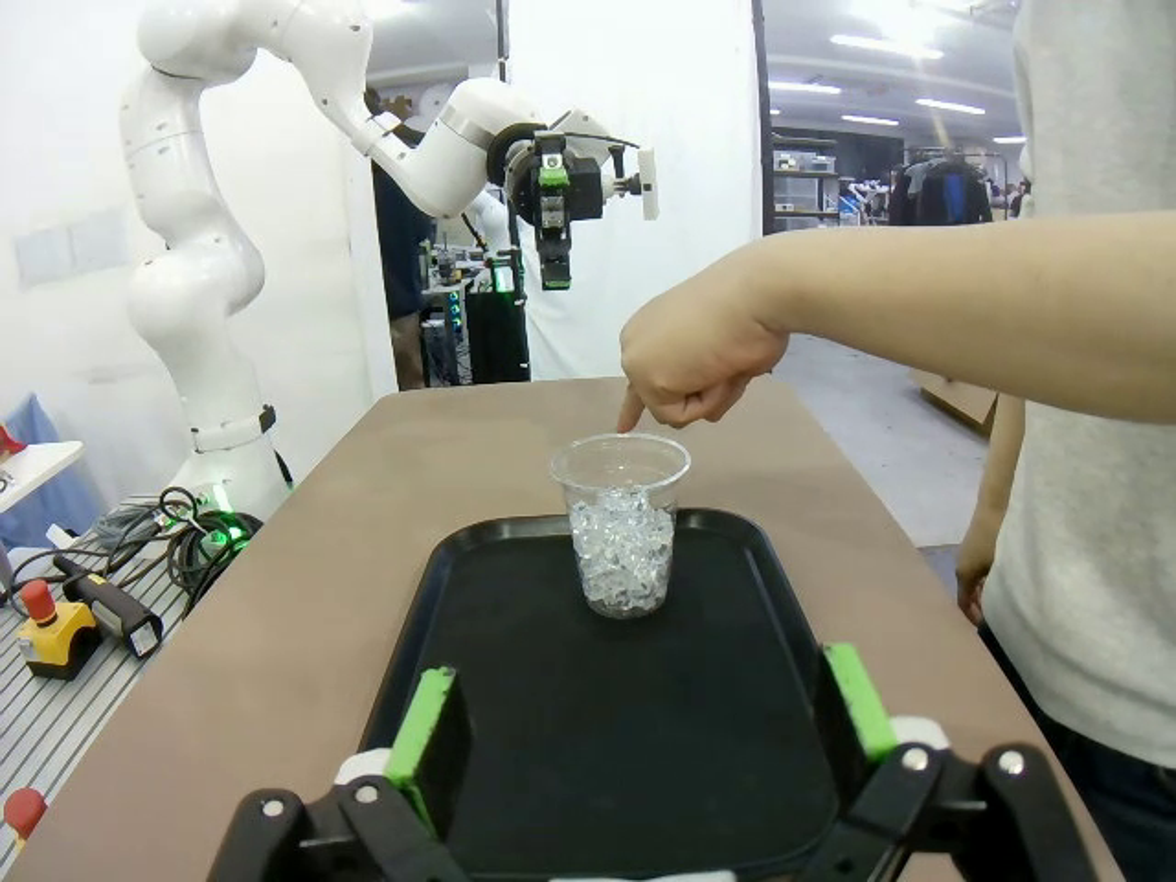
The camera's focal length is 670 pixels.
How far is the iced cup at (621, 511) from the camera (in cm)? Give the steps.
Physical size ≈ 11.8 cm
Edge pixels: (621, 434), (621, 616)
Size in the image = 616 − 434 = 182 px
Depth = focal length × physical size ÷ size in the image = 670 × 11.8 ÷ 182 = 43.4 cm
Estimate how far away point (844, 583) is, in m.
0.425
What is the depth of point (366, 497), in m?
0.642
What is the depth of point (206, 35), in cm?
56.9
